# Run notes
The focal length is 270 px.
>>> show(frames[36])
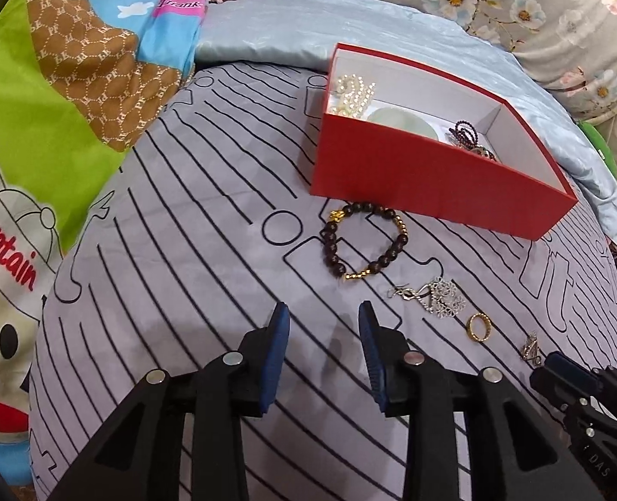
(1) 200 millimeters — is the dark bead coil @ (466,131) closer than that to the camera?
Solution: no
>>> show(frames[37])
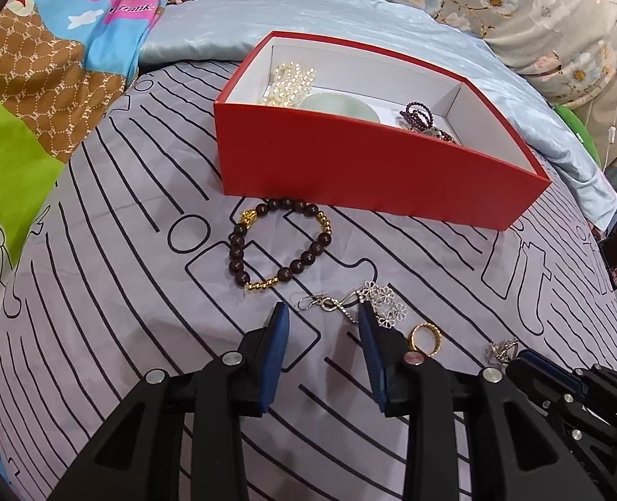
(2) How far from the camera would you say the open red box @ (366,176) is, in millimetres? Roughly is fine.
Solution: 143
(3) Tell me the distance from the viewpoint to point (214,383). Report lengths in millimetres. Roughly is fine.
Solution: 68
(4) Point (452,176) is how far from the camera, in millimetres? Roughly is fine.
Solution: 137
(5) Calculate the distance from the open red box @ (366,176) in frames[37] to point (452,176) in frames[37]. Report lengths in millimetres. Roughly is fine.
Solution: 54
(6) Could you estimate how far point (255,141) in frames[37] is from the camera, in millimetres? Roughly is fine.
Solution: 125
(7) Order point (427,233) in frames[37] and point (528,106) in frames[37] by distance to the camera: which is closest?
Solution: point (427,233) in frames[37]
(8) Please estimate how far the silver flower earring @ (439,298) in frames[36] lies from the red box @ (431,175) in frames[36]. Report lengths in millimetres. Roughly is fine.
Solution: 79
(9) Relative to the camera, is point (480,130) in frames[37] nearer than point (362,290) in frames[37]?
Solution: no
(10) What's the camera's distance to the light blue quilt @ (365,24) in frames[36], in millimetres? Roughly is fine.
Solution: 409
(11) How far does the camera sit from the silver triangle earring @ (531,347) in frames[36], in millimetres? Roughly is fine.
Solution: 138
